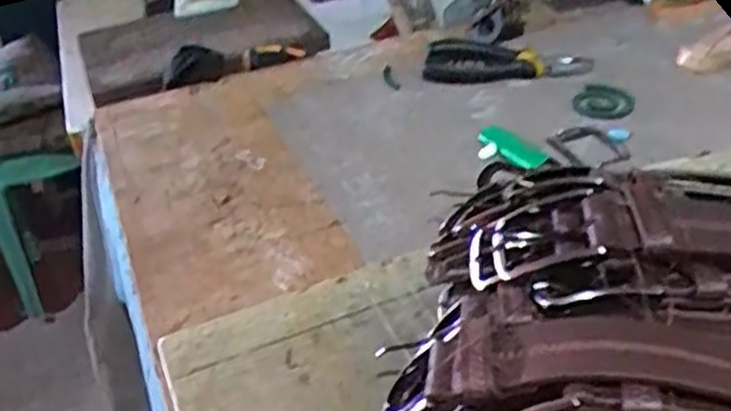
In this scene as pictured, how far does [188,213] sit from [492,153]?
0.808 feet

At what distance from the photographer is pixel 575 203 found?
373 millimetres

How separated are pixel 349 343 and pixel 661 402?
184 mm

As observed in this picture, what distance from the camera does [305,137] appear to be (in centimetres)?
64.4

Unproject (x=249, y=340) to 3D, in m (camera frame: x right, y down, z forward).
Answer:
(-0.066, 0.077, 0.421)

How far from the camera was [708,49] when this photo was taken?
2.313 ft

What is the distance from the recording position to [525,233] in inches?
14.90

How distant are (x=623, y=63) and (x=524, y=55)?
98 mm

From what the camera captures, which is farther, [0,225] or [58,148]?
[0,225]

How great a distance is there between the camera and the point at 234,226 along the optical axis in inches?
21.88

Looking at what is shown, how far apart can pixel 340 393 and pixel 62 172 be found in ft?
4.803

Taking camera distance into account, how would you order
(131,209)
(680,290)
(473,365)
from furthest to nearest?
(131,209) > (680,290) > (473,365)

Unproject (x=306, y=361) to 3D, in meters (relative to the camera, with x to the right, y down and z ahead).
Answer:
(-0.033, 0.086, 0.406)

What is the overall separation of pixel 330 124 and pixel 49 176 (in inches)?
48.80

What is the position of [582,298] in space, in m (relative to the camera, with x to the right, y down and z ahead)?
(0.100, 0.043, 0.340)

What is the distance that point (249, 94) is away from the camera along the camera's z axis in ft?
2.378

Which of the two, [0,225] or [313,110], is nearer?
[313,110]

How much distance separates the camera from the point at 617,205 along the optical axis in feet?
1.169

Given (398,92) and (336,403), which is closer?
(336,403)

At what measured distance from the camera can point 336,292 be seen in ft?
1.470

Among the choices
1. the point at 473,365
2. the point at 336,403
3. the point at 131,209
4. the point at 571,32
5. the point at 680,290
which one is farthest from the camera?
the point at 571,32

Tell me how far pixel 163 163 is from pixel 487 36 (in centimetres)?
34.8

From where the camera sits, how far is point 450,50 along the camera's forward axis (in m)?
0.721
